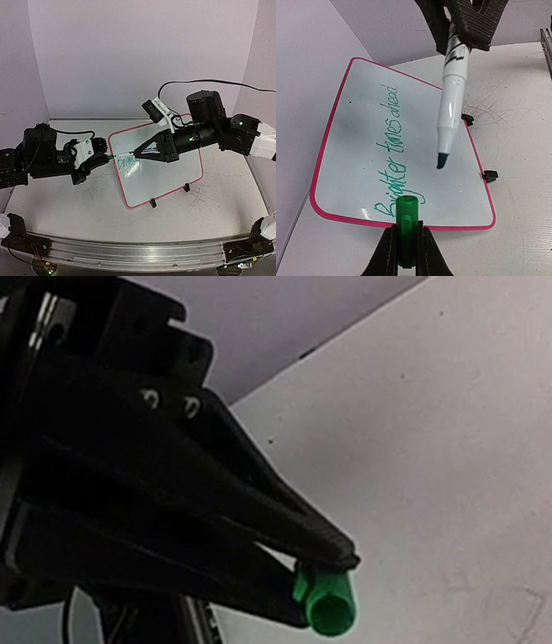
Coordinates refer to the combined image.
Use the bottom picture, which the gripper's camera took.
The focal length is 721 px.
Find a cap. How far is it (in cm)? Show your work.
Location: (327, 603)
Opposite edges: (296, 601), (356, 601)
Size in pixels = 356 - 296 = 60 px
Actual size: about 1.4 cm
Depth = focal length * actual size / size in pixels = 721 * 1.4 / 60 = 16.8 cm
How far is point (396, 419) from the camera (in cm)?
56.8
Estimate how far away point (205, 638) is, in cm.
55.6
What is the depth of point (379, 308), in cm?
69.5
